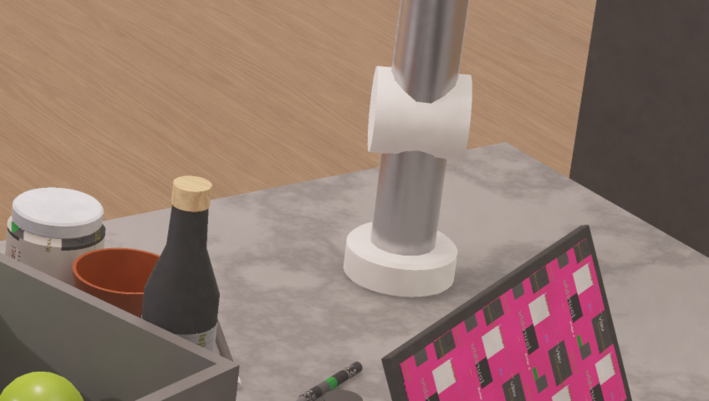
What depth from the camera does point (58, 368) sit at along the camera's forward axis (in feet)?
7.643

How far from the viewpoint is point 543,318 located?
7.491ft

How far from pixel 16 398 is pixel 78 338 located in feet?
0.276

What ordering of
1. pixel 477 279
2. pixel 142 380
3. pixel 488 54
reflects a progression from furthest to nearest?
pixel 488 54 > pixel 477 279 > pixel 142 380

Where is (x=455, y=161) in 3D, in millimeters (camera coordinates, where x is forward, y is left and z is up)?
(2956, -103, 40)

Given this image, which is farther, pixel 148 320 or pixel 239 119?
pixel 239 119

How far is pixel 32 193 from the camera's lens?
250.8cm

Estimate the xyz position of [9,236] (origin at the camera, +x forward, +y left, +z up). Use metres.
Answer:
(2.483, 0.295, -0.030)

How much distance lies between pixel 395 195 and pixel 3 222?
185.9 centimetres

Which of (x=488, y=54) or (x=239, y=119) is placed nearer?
(x=239, y=119)

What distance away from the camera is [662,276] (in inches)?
108.35

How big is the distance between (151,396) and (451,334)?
0.228m

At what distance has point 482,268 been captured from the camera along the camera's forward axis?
2.724 meters

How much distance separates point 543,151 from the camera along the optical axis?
16.082ft

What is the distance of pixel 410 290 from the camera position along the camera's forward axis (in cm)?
263.7

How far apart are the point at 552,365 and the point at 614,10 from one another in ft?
4.218

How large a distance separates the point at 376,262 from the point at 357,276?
2.8 cm

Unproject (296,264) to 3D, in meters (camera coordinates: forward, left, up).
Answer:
(2.685, 0.054, -0.059)

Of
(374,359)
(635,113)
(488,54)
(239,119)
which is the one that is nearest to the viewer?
(374,359)

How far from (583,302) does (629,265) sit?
438 millimetres

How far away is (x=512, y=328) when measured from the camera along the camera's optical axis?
2242 mm

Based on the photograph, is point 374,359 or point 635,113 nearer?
point 374,359

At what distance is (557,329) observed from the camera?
2.299 meters
